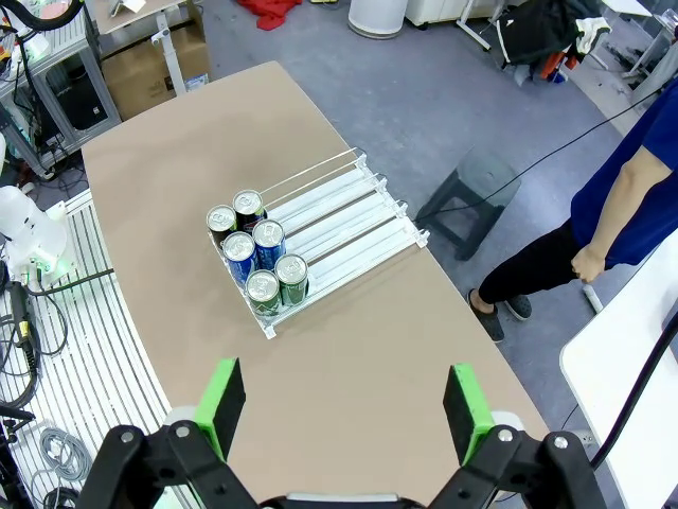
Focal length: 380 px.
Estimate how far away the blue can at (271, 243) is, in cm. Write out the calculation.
Actual size ~ 4.4 cm
Edges: (257, 247), (284, 241)
Size in pixels = sqrt((284 - 257)**2 + (247 - 241)**2) = 28 px
Distance = focal length * actual size / size in pixels = 380 * 4.4 / 28 = 59.7 cm
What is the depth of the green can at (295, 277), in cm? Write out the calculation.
Actual size ~ 4.3 cm
Edges: (279, 282), (306, 275)
Size in pixels = sqrt((306 - 279)**2 + (282 - 275)**2) = 28 px
Distance = focal length * actual size / size in pixels = 380 * 4.3 / 28 = 58.4 cm
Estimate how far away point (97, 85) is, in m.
1.471
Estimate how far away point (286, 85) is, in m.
0.938
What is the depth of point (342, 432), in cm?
62.9
